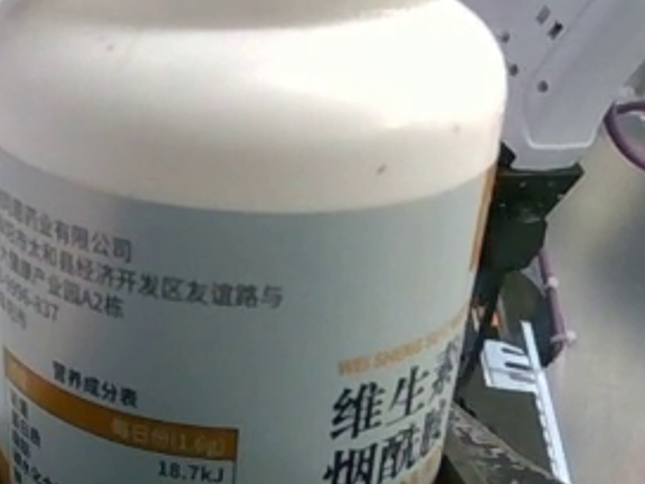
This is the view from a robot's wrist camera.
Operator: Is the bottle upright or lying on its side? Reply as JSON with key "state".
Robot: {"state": "upright"}
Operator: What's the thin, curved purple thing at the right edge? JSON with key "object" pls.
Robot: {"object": "cable"}
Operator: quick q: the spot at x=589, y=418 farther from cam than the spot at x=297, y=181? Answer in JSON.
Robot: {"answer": true}
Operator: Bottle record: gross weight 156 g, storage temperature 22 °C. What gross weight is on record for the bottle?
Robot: 156 g
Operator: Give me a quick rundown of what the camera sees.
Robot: A white bottle with a grey label printed in Chinese fills most of the view, with a brown-headed nutrition table at the lower left. Behind it on the right are white and black equipment parts, a purple cable and a thin white strip, over a grey surface.
